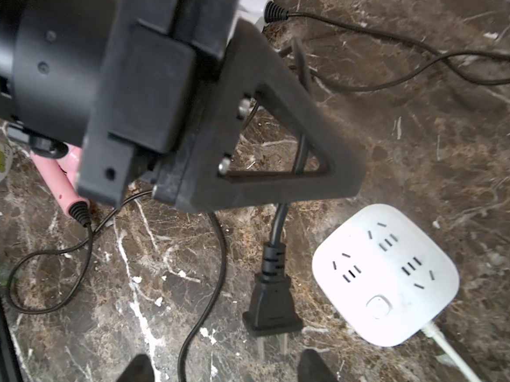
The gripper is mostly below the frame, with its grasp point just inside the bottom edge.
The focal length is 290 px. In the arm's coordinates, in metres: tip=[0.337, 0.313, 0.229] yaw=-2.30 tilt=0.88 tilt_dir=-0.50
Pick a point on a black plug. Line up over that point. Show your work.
Black plug: at (276, 298)
Spot straight below the gripper: (284, 342)
Offset right in the image ≈ 0.013 m (measured parallel to the ground, though from here the point appears left of the landing spot)
Offset up in the image ≈ 0.024 m
Image right, in the arm's axes = (cos(yaw), sin(yaw)) = (cos(-2.30), sin(-2.30)) = (-0.666, -0.746)
Image up, in the arm's axes = (-sin(yaw), cos(yaw)) = (0.746, -0.666)
Move = offset right × image right + offset up × image up = 0.013 × (-0.666, -0.746) + 0.024 × (0.746, -0.666) = (0.009, -0.026) m
Goal = tip + move = (0.337, 0.313) + (0.009, -0.026) = (0.346, 0.287) m
Distance to move = √(0.009² + (-0.026)²) = 0.028 m
Lined up to begin with (within 0.02 m)? 0.028 ≥ 0.02, so no
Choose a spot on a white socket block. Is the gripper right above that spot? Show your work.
White socket block: at (387, 276)
Spot straight below the gripper: (284, 342)
Offset right in the image ≈ 0.096 m
Offset up in the image ≈ 0.051 m
Image right, in the arm's axes = (cos(yaw), sin(yaw)) = (cos(-2.30), sin(-2.30)) = (-0.666, -0.746)
Image up, in the arm's axes = (-sin(yaw), cos(yaw)) = (0.746, -0.666)
Move = offset right × image right + offset up × image up = 0.096 × (-0.666, -0.746) + 0.051 × (0.746, -0.666) = (-0.026, -0.106) m
Goal = tip + move = (0.337, 0.313) + (-0.026, -0.106) = (0.311, 0.207) m
Distance to move = √((-0.026)² + (-0.106)²) = 0.109 m
Lined up (within 0.02 m)? 0.109 ≥ 0.02, so no
